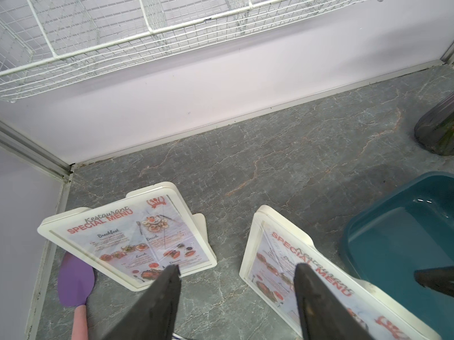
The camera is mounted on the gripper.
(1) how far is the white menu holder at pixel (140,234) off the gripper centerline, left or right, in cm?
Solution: Left: 12.8 cm.
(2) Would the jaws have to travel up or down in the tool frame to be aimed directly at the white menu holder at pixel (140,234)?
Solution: Down.
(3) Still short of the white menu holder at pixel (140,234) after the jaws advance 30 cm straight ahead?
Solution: No.
